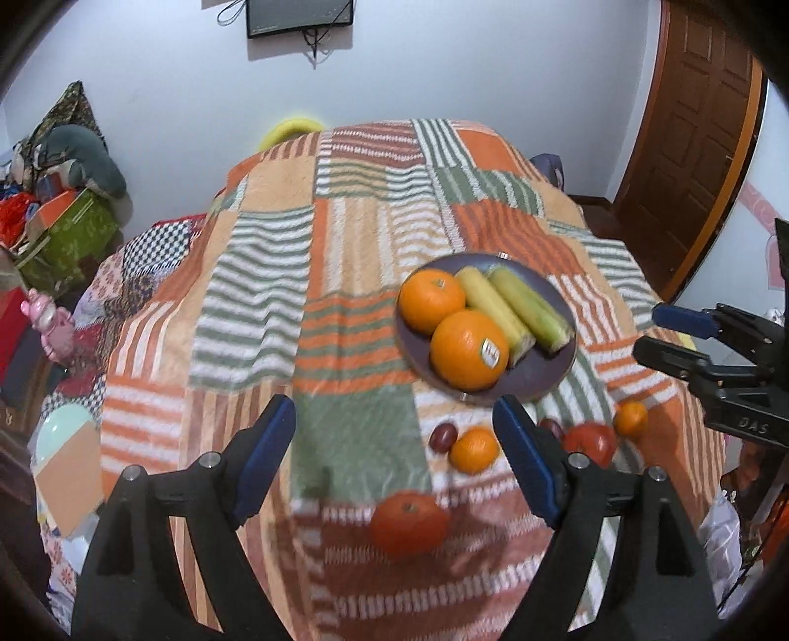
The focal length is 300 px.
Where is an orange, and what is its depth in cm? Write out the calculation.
Pixel: (431, 295)
Endpoints: (403, 319), (454, 278)
Size in pixels = sqrt((454 - 403)^2 + (319 - 278)^2) = 65 px
Actual size: about 6.2 cm
Depth = focal length * actual size / size in pixels = 300 * 6.2 / 65 = 28.6 cm
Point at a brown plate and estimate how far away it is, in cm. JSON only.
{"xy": [538, 373], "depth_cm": 26.2}
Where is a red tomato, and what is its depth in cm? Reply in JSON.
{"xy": [595, 439], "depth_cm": 18.1}
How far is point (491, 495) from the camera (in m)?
0.190
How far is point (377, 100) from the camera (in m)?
1.039
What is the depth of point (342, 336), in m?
0.297
